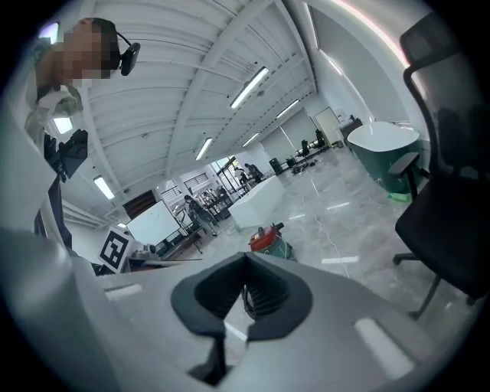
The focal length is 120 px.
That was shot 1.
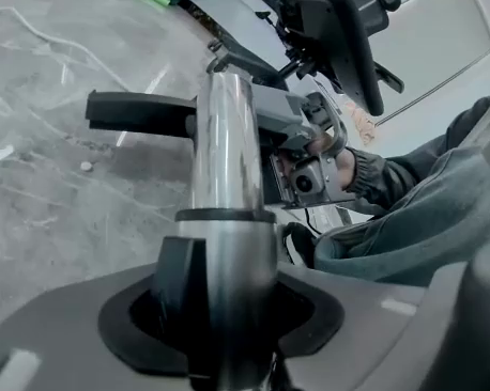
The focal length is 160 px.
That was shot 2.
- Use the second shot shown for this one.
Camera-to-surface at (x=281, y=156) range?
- The picture puts the surface at (x=281, y=156) at a depth of 0.19 metres.
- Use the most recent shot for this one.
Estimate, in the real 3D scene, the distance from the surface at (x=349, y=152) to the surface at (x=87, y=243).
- Measured in 3D, the distance from the surface at (x=349, y=152) to the surface at (x=87, y=243) is 0.29 metres.
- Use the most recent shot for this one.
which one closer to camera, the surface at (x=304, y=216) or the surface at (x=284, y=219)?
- Comparing how far the surface at (x=304, y=216) and the surface at (x=284, y=219) are from the camera, the nearer is the surface at (x=284, y=219).
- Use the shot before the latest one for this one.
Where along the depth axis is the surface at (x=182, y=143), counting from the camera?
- The depth of the surface at (x=182, y=143) is 3.13 metres.
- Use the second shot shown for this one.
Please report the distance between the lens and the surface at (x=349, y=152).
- The distance from the camera to the surface at (x=349, y=152) is 0.19 metres.
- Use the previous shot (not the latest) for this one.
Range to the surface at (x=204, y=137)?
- The depth of the surface at (x=204, y=137) is 3.60 metres.
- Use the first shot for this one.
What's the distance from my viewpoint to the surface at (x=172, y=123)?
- The surface at (x=172, y=123) has a depth from the camera of 2.09 metres.
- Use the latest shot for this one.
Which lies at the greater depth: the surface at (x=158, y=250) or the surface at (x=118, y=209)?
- Of the pair the surface at (x=158, y=250) and the surface at (x=118, y=209), the one farther out is the surface at (x=158, y=250).
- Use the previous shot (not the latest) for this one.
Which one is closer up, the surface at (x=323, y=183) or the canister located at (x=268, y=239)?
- Between the surface at (x=323, y=183) and the canister located at (x=268, y=239), the one that comes first in depth is the canister located at (x=268, y=239).
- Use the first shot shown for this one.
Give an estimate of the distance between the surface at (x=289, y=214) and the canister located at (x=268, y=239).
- The real-world distance between the surface at (x=289, y=214) and the canister located at (x=268, y=239) is approximately 1.17 metres.
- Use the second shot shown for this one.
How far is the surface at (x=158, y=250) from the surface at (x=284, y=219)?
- In the real scene, the surface at (x=158, y=250) and the surface at (x=284, y=219) are separated by 0.33 metres, point to point.
